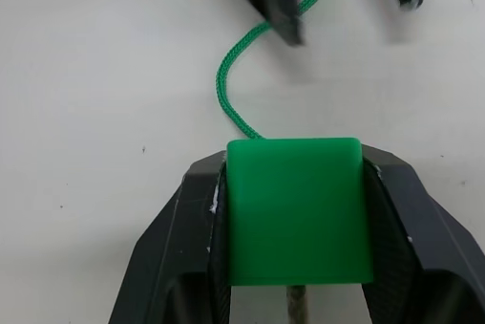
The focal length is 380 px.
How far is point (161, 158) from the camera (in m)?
0.103
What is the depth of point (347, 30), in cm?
11.2
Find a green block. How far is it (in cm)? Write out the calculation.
Position in the image: (297, 210)
Endpoints: (298, 139), (301, 284)
Size in pixels = sqrt((301 - 298)^2 + (284 - 139)^2) = 145 px
Physical size ≈ 3.0 cm
Distance from the camera = focal length * physical size / size in pixels = 380 * 3.0 / 145 = 7.9 cm
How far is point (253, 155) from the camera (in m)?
0.081
